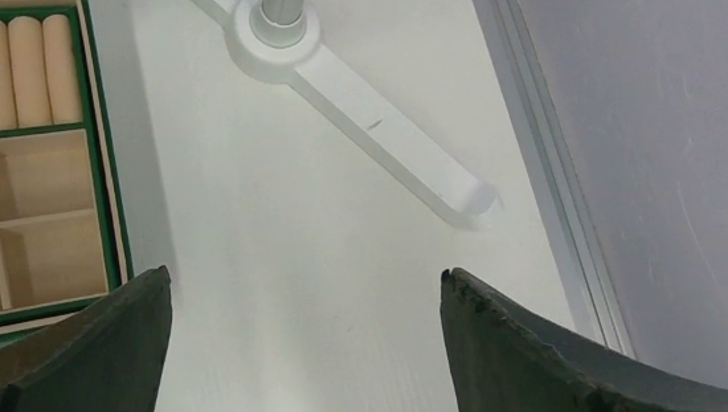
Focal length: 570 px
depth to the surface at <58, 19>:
278 millimetres
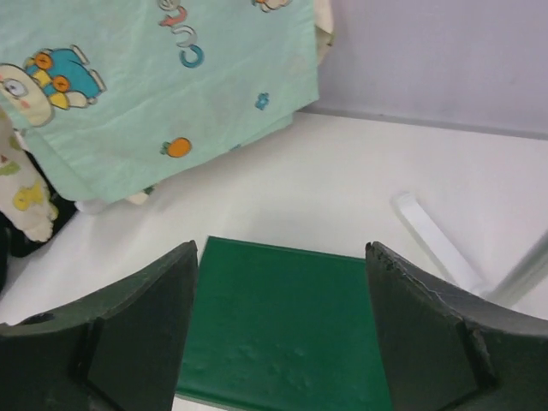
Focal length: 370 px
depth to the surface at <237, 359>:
358 millimetres
